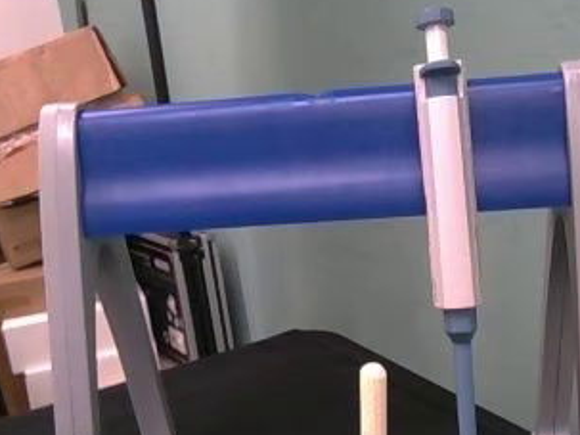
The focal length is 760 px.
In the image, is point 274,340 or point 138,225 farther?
point 274,340

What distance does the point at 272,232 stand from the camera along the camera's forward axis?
1488 millimetres

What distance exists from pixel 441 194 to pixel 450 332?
0.225 feet

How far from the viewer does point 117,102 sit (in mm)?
1728

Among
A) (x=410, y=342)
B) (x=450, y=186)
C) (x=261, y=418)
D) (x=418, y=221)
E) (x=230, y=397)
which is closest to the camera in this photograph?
(x=450, y=186)

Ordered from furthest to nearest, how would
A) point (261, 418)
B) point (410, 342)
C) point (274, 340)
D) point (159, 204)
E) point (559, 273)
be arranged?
point (410, 342), point (274, 340), point (261, 418), point (559, 273), point (159, 204)

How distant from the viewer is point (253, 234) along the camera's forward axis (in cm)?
157.0

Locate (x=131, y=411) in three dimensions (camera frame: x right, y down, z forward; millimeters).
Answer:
(-140, 172, 663)

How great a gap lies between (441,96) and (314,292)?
1.050m

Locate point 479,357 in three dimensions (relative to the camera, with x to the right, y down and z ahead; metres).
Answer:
(0.257, 0.190, 1.002)

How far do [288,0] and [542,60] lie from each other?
1.777 feet

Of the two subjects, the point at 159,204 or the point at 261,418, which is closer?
the point at 159,204

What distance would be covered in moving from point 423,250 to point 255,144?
2.335ft

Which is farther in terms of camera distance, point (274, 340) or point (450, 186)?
point (274, 340)

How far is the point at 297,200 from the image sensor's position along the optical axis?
0.397 meters

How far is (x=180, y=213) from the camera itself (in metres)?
0.405

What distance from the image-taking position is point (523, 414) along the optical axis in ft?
3.117

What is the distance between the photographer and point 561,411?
1.603 feet

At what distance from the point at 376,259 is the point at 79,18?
58.71 inches

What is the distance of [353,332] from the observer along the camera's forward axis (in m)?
1.300

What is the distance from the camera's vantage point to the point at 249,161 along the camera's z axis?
40.0cm

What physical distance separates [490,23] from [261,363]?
1.538 feet

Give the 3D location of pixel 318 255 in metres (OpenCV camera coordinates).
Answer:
(0.052, 0.070, 1.345)
